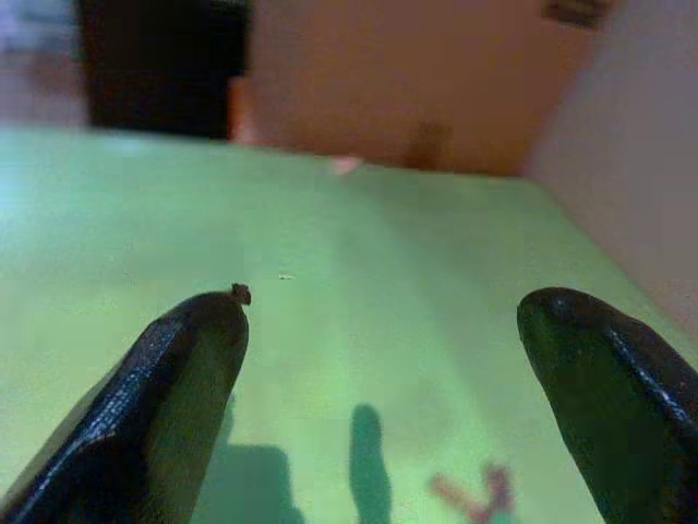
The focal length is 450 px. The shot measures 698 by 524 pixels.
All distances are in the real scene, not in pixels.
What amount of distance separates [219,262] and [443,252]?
0.663 ft

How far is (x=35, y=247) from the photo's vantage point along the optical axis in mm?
280

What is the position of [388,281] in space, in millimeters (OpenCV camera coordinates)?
(29, 14, 355)

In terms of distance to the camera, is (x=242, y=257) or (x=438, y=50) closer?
(x=242, y=257)

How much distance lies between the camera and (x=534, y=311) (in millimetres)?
95

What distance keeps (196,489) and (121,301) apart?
0.22 m

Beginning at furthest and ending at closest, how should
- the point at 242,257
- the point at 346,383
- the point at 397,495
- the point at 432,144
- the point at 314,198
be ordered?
the point at 432,144
the point at 314,198
the point at 242,257
the point at 346,383
the point at 397,495

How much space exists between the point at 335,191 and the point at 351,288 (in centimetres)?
13.5

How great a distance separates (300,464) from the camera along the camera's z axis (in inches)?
8.87

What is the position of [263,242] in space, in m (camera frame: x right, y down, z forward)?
(-0.070, -0.017, 0.345)

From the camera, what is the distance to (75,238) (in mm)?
295

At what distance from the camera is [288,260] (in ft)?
1.11

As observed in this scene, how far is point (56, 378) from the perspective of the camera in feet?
0.73

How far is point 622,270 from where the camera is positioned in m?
0.48

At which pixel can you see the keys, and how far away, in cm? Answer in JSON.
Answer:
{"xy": [501, 488], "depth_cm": 24.5}

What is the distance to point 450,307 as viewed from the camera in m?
0.35

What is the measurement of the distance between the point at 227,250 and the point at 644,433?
298mm

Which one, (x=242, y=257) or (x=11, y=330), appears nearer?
(x=11, y=330)
